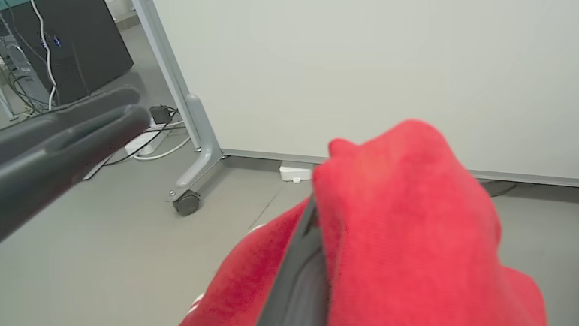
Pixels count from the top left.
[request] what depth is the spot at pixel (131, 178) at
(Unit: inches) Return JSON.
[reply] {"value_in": 47.4}
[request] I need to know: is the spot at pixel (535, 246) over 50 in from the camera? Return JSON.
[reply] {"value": false}
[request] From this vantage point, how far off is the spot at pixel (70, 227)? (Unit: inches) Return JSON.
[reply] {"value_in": 42.2}
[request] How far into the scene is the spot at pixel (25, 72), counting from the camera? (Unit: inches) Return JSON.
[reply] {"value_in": 65.6}
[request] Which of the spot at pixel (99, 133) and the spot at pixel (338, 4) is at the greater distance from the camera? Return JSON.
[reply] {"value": "spot at pixel (338, 4)"}
